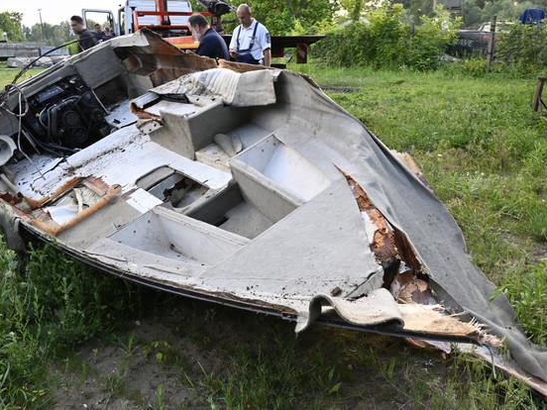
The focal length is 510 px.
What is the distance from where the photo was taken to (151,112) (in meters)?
4.59

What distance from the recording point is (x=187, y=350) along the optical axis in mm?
2715

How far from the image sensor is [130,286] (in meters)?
3.05

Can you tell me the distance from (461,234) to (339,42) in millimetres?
14701

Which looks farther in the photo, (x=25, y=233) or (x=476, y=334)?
(x=25, y=233)

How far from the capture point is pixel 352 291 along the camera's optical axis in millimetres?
2041

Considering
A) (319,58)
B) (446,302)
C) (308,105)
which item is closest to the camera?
(446,302)

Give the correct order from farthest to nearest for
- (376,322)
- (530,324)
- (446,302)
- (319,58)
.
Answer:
1. (319,58)
2. (530,324)
3. (446,302)
4. (376,322)

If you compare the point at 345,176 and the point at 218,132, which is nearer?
the point at 345,176

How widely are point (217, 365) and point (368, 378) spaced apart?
0.74 metres

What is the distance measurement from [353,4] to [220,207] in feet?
51.9

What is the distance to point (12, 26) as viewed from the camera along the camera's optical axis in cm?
6658

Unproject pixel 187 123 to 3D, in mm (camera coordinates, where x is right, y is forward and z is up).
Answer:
(-636, 3773, 606)

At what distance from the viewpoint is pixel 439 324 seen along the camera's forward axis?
5.76ft

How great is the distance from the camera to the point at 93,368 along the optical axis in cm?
260

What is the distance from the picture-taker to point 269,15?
24169 mm

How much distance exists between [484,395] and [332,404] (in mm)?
641

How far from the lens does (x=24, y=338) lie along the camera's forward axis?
2.57m

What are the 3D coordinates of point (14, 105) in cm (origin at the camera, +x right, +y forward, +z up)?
(-266, 515, 102)

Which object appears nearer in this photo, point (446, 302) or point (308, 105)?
point (446, 302)

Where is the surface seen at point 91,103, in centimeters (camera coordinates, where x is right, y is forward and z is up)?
(-194, 539, 108)

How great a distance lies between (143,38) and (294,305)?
4.24 meters

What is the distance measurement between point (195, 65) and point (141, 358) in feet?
10.1
